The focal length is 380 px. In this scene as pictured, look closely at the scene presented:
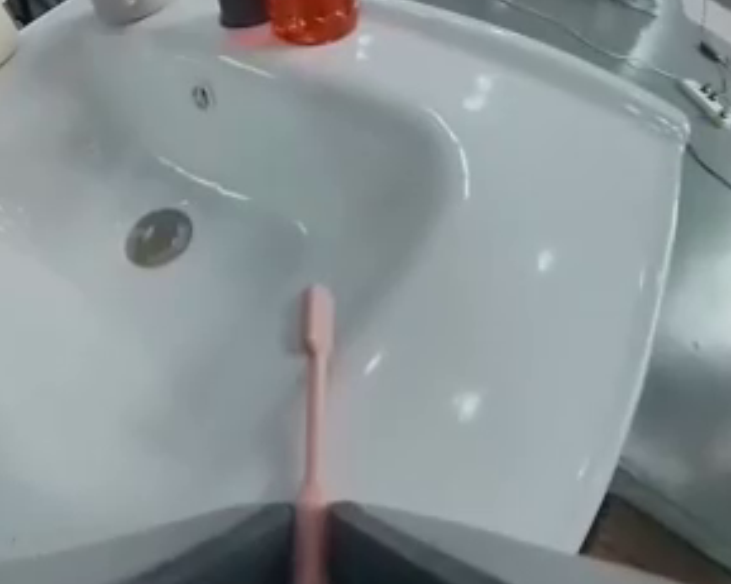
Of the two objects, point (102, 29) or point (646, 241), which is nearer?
point (646, 241)

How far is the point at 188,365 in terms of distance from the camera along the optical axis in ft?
0.818

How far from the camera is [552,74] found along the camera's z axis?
0.695 ft

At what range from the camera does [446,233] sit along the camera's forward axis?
6.37 inches

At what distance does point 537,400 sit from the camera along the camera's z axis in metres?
0.130

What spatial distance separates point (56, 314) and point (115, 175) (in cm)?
14.6

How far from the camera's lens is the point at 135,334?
25.6 centimetres

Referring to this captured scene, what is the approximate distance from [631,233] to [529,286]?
0.064 meters

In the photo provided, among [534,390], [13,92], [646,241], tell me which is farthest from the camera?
[13,92]

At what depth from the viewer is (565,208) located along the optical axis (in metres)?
0.168

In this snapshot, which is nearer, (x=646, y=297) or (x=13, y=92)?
(x=646, y=297)

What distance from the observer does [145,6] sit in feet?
0.835

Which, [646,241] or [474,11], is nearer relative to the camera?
[646,241]

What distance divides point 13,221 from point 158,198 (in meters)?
0.138

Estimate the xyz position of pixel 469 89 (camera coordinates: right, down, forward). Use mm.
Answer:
(60, -114, 204)

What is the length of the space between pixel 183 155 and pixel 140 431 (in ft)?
0.756

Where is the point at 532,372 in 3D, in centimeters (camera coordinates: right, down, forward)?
(6.1, 2.9, 13.4)

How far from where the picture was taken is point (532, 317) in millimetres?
144

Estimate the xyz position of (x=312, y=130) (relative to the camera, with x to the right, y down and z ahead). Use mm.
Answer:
(-32, -105, 235)

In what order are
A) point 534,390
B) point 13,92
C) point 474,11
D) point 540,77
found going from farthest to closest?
point 474,11, point 13,92, point 540,77, point 534,390

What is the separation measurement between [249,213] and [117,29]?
0.212m

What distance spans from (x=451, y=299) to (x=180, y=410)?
0.195 m

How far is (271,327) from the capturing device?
267 millimetres
